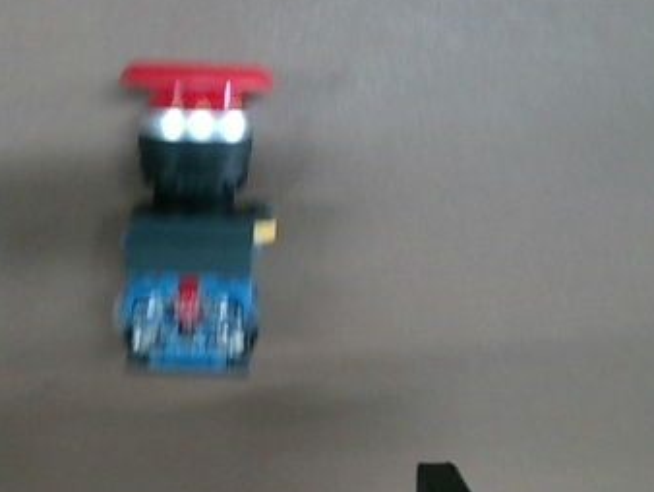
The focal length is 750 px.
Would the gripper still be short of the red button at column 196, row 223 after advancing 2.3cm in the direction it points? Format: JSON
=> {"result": true}
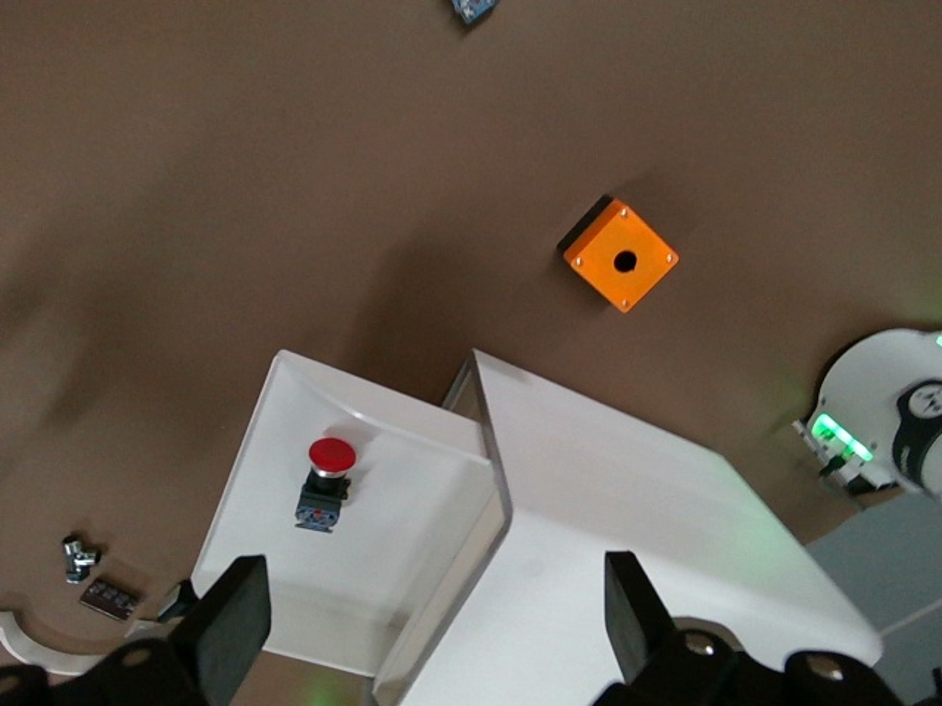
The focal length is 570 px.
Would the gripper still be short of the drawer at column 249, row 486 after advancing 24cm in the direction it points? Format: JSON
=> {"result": true}
